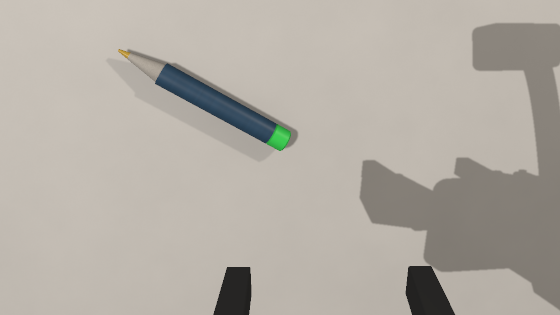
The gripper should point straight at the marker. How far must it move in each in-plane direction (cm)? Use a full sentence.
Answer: Lining the jaws up with the marker requires a translation of 5.7 cm to the left and 0.8 cm up.
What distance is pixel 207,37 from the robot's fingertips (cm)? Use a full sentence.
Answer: Measured at the fingertips, my distance to pixel 207,37 is 16.4 cm.
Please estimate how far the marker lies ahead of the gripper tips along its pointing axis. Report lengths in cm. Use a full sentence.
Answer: The forward offset of the marker from the gripper's fingertips along the gripper's pointing direction is 12.8 cm.
